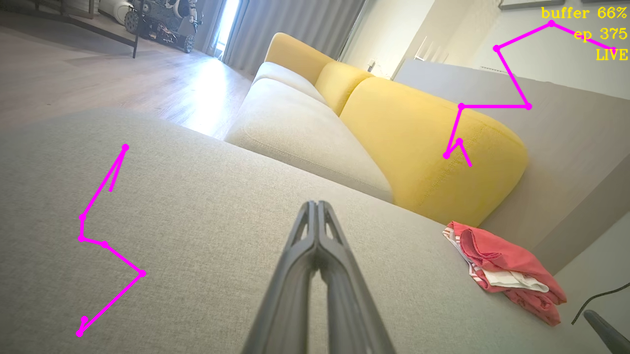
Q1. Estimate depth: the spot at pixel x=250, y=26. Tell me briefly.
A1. The camera is 3.16 metres from the spot at pixel x=250, y=26.

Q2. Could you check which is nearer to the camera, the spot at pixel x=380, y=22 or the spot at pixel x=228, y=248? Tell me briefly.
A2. The nearer one is the spot at pixel x=228, y=248.

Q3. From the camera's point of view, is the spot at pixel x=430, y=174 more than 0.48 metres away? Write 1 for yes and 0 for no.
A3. 1

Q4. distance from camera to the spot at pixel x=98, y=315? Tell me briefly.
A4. Its depth is about 0.16 metres.

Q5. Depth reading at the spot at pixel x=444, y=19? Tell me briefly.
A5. 1.69 metres or so.

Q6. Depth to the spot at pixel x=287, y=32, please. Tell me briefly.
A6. 3.26 metres from the camera.

